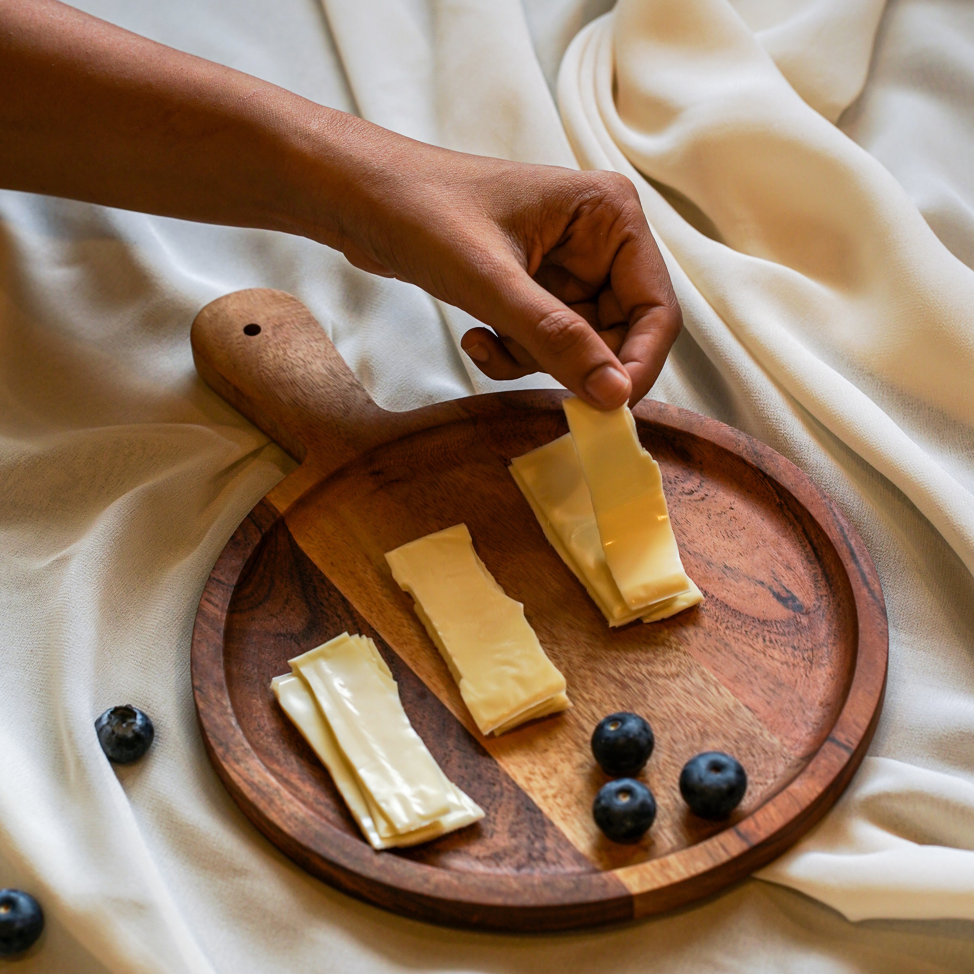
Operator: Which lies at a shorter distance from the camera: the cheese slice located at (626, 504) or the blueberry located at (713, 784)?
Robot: The blueberry.
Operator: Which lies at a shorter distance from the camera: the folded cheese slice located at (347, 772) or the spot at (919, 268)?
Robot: The folded cheese slice located at (347, 772).
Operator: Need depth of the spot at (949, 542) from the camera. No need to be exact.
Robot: Roughly 19 in.
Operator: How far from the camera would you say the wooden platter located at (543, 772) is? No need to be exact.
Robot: Roughly 17 in.
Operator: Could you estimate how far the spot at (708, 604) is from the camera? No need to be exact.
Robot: Roughly 18 in.
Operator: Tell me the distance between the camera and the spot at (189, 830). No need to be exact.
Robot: Roughly 17 in.
